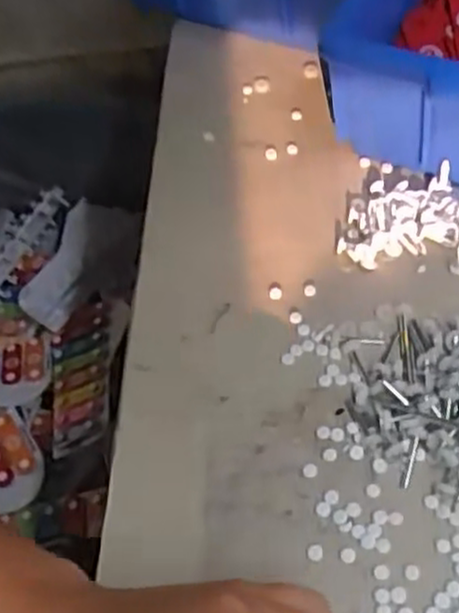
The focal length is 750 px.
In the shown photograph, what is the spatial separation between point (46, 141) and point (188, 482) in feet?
2.567

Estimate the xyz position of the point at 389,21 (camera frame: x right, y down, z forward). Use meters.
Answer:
(0.113, -0.200, 0.523)

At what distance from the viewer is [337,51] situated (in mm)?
440

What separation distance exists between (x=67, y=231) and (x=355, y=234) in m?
0.664

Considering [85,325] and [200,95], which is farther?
[85,325]

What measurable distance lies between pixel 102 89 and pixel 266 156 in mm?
583

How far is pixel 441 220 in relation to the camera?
46.1 centimetres

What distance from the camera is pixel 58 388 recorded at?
37.27 inches

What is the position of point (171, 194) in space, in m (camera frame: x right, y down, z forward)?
(-0.037, -0.075, 0.516)

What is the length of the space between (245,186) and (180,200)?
0.044m

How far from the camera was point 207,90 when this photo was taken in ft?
1.882

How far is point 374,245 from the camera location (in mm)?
458

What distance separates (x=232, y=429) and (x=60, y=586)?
0.405ft

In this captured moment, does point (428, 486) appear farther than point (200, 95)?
No

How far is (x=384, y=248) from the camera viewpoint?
1.520 ft

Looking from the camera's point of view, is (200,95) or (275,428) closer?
(275,428)

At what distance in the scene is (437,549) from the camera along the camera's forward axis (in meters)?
0.353

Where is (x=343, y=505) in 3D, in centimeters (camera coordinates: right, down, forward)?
(5.9, 10.2, 37.3)

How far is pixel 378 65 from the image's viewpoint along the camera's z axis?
42.7 cm

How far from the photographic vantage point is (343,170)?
0.508m

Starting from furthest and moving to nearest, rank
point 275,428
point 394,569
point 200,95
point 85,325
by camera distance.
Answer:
point 85,325 → point 200,95 → point 275,428 → point 394,569

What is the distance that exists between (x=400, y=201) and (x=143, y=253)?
16.6 centimetres

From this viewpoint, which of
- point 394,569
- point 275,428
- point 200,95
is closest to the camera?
point 394,569
